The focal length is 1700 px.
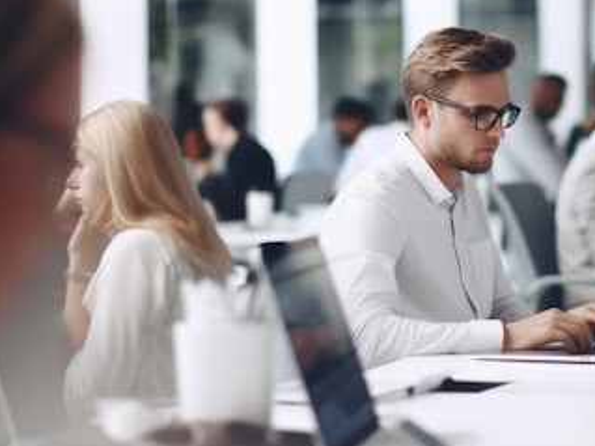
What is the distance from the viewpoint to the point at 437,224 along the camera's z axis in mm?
3686

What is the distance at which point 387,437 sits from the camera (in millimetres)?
2025

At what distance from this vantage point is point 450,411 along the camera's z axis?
238 cm

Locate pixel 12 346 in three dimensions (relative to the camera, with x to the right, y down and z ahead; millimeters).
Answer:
(-555, 240, 3351)

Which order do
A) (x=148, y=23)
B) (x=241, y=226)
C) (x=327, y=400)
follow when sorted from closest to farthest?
(x=327, y=400), (x=241, y=226), (x=148, y=23)

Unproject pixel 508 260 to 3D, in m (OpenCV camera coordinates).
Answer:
(1.26, 0.22, 10.14)

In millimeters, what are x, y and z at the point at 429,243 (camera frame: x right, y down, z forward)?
(284, 44, 3653)

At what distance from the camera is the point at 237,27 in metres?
12.4

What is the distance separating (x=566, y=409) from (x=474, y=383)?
0.42 meters

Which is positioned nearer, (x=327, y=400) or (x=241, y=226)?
(x=327, y=400)

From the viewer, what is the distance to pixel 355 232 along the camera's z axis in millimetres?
3484

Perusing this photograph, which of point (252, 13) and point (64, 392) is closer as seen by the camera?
point (64, 392)

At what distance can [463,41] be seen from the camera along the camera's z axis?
12.1ft

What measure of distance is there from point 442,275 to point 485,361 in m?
0.63

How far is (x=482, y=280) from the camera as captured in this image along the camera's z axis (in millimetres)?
3861

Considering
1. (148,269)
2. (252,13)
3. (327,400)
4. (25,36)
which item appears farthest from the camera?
(252,13)

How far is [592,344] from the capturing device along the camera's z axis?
3.13 m

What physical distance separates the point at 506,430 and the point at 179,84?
9.51 meters

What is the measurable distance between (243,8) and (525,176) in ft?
9.27

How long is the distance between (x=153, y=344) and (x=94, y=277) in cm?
20

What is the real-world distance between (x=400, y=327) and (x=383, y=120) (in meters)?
11.4

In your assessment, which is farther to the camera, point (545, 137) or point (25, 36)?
point (545, 137)

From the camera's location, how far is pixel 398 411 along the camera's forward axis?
7.92 feet
